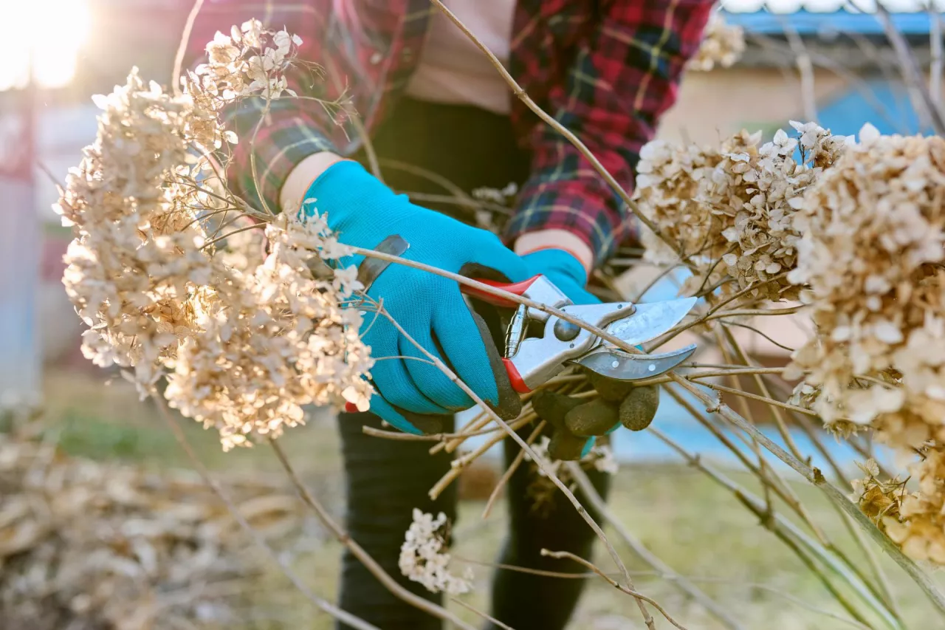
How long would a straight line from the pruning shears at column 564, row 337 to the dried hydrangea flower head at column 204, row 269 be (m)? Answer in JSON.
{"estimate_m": 0.210}
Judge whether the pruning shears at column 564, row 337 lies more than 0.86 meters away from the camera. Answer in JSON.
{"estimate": false}
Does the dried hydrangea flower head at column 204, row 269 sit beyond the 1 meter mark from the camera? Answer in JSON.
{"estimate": false}
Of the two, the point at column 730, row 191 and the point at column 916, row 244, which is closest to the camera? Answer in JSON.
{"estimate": "point at column 916, row 244"}
